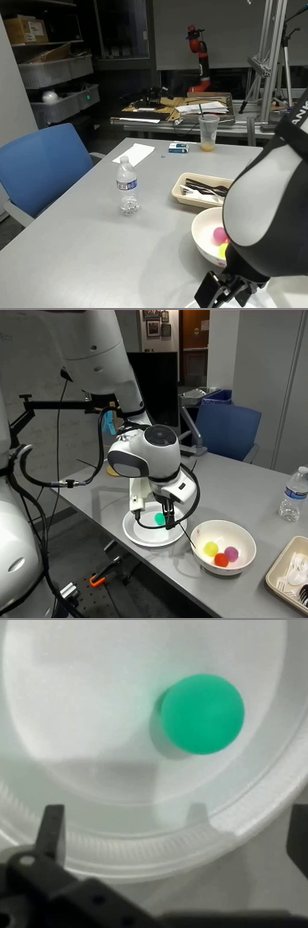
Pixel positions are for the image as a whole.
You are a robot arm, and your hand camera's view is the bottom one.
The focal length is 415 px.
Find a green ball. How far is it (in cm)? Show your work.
Pixel: (203, 713)
Edges: (160, 714), (244, 714)
Span in pixels = 244 - 160 = 84 px
Actual span ≈ 4.0 cm
Depth = focal length · actual span / span in pixels = 415 · 4.0 / 84 = 19.8 cm
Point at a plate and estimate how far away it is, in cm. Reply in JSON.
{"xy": [99, 634], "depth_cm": 19.7}
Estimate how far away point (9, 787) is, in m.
0.201
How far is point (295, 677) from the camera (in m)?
0.230
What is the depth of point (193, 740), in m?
0.202
